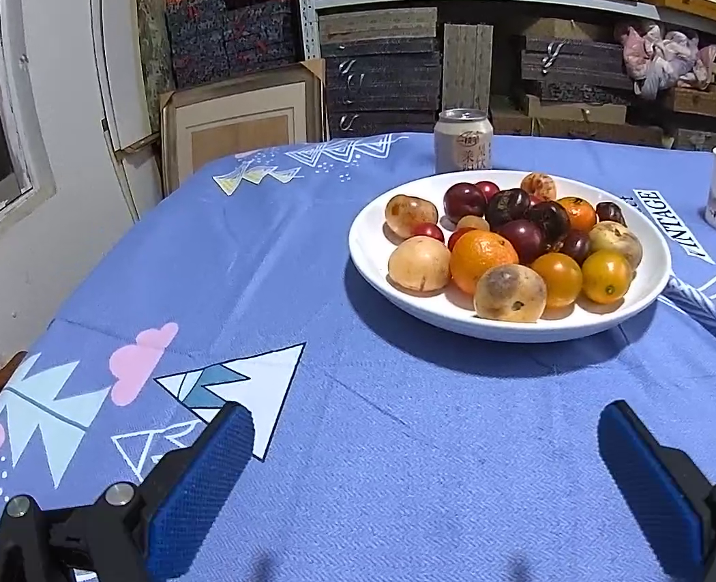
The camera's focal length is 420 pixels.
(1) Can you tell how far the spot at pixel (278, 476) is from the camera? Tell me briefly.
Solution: The spot at pixel (278, 476) sits about 202 millimetres away.
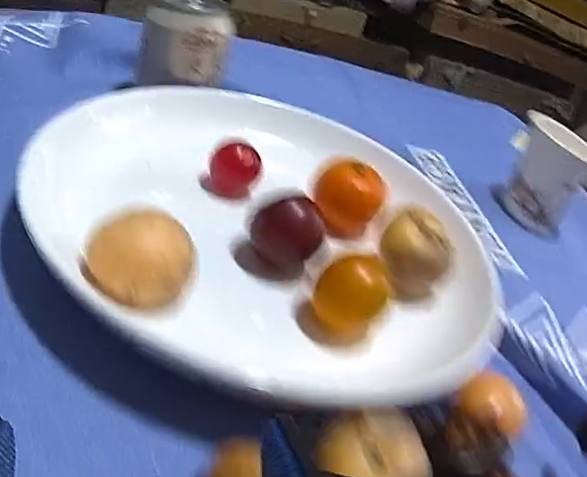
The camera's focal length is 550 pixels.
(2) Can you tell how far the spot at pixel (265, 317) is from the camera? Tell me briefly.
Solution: The spot at pixel (265, 317) sits about 247 millimetres away.
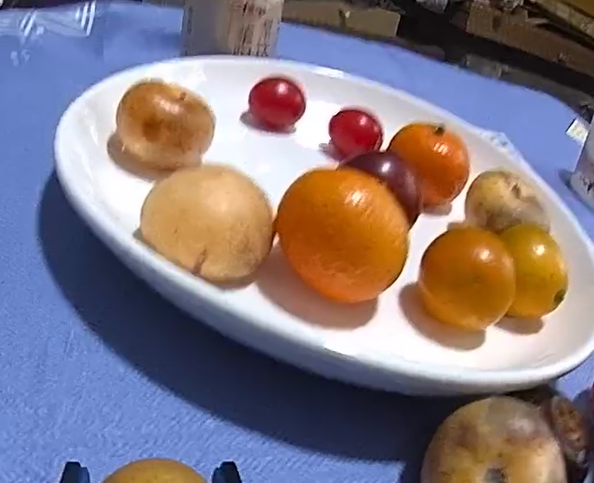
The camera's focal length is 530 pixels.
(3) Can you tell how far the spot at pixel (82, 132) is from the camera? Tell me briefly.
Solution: The spot at pixel (82, 132) sits about 207 millimetres away.
